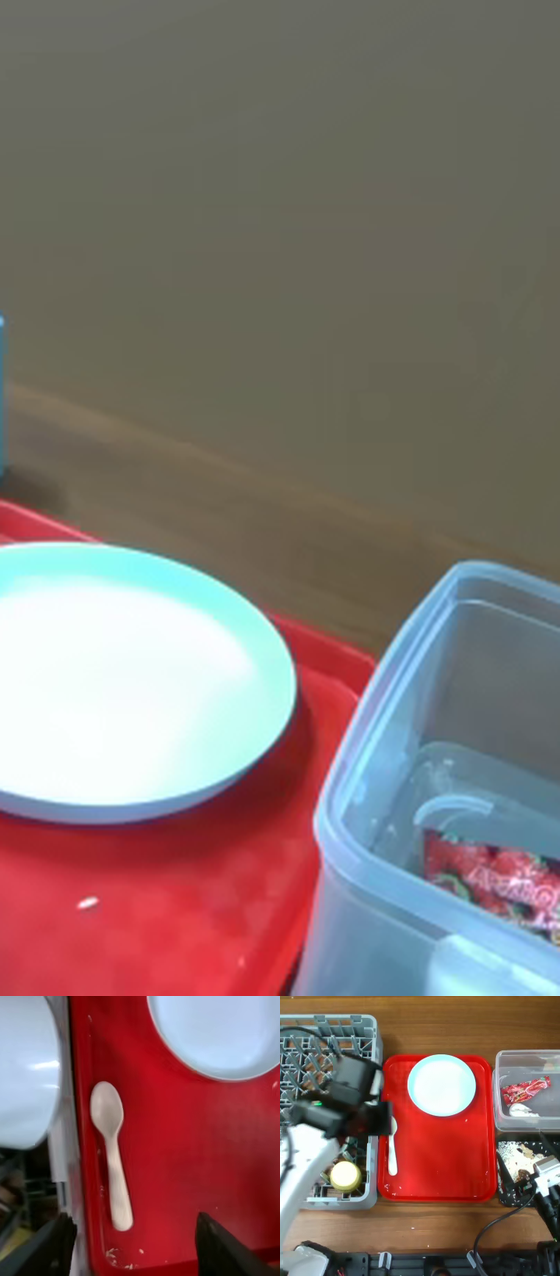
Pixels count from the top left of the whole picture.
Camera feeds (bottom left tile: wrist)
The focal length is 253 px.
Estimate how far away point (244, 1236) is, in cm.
30.8
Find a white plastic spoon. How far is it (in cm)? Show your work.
Position in the image: (114, 1164)
Opposite edges: (104, 1081), (117, 1229)
Size in the image = sqrt((117 - 104)^2 + (1229 - 1081)^2) = 149 px
True size: about 15.6 cm
Distance from the camera = focal length * true size / size in the image = 253 * 15.6 / 149 = 26.5 cm
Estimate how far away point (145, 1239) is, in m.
0.28
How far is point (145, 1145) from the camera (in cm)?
27.4
